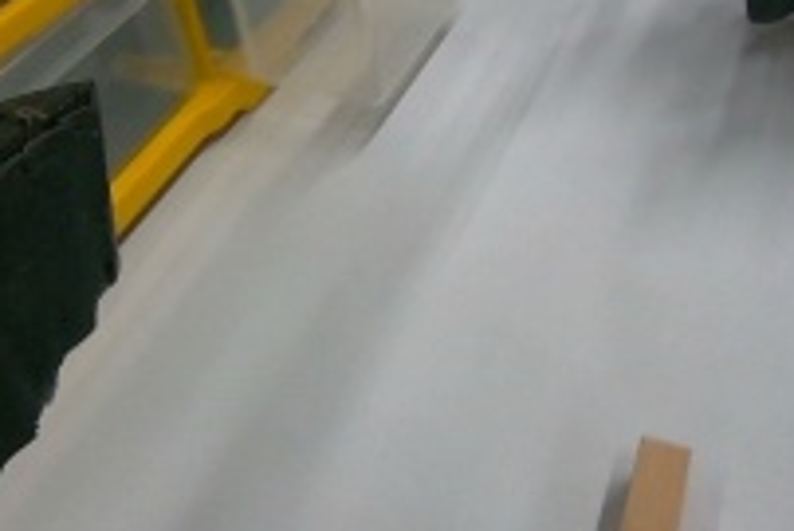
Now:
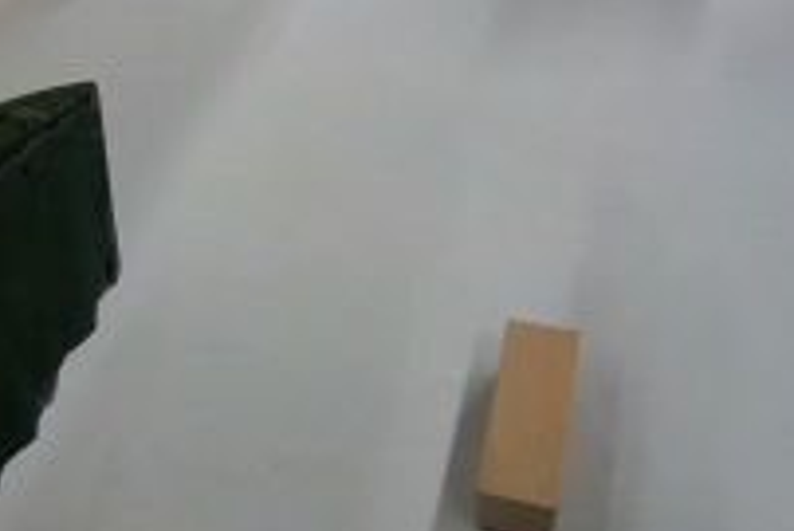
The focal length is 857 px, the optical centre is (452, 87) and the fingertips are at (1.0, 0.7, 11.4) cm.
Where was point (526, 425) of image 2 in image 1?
[651, 513]
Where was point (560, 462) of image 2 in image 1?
out of view
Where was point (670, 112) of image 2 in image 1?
[770, 286]
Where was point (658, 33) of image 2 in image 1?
[763, 222]
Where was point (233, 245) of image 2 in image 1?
[438, 371]
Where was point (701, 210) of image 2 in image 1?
[793, 365]
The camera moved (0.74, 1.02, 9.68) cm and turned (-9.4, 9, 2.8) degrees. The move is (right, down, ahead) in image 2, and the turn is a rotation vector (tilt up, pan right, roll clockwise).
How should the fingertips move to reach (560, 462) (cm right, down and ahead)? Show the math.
Same point in image 1: out of view, so can't triangulate
Estimated depth ≈ 15.6 cm
Right of the camera = (x − centre x) × depth ÷ focal length = (560 − 452) × 15.6 ÷ 857 = 2.0 cm
Down from the camera = (y − centre y) × depth ÷ focal length = (462 − 87) × 15.6 ÷ 857 = 6.8 cm
Offset = (right, down, depth) − fingertips = (2.0, 6.8, 15.6) − (1.0, 0.7, 11.4) = (1.0, 6.1, 4.2) cm
Between the fingers? no
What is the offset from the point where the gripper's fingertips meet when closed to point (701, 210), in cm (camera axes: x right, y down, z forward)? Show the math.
Same point in image 1: (793, 365)
Lens distortion: small
With the camera's turn undone = (793, 365) rotated by (9.4, -9, -2.8) degrees = (644, 194)
Disparity in x = 644 − 701 = -57 px
Pixels from centre = 644 − 452 = 192 px
Depth = (focal length × move right − pixels from centre × move ahead) ÷ disparity = (857 × 0.74 − 192 × 9.68) ÷ (-57) = (634.18 − 1858.56) ÷ (-57) = -1224.38 ÷ (-57) = 21.5 cm
Right of the camera = (x − centre x) × depth ÷ focal length = (701 − 452) × 21.5 ÷ 857 = 6.2 cm
Down from the camera = (y − centre y) × depth ÷ focal length = (210 − 87) × 21.5 ÷ 857 = 3.1 cm
Offset = (right, down, depth) − fingertips = (6.2, 3.1, 21.5) − (1.0, 0.7, 11.4) = (5.2, 2.4, 10.1) cm
Between the fingers? no
